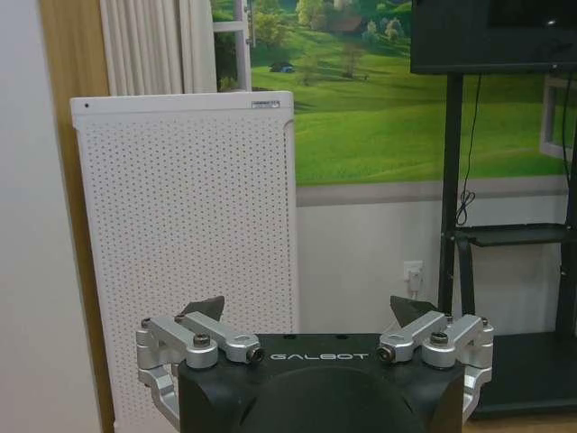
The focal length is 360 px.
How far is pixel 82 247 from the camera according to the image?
1.00 metres

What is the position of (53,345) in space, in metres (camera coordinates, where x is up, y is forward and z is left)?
(-0.353, 1.017, 0.679)

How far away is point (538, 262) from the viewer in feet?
5.07

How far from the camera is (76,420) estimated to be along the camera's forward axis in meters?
1.07

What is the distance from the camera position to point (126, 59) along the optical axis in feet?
3.92

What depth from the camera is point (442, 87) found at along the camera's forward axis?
4.577 ft

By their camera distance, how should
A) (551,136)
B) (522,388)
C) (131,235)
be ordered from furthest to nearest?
(551,136)
(522,388)
(131,235)

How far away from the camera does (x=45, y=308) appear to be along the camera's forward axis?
39.18 inches

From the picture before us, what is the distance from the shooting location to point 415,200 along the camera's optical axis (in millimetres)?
1479

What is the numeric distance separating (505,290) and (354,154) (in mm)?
912

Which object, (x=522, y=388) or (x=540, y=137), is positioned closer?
(x=522, y=388)

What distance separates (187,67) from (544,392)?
163.9 centimetres

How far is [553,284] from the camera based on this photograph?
1567 millimetres

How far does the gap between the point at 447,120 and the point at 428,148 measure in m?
0.16

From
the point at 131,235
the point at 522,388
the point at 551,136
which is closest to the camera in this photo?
the point at 131,235

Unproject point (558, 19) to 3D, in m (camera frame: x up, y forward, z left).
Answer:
(0.652, 1.132, -0.863)

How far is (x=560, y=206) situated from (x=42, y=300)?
193.5 cm

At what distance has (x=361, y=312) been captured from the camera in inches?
61.81

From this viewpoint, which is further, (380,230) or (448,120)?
(380,230)

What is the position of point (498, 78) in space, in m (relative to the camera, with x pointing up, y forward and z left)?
(0.557, 1.367, -0.810)

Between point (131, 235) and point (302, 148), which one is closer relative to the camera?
point (131, 235)

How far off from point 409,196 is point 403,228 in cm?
13.9

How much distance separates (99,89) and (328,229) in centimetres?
96.8
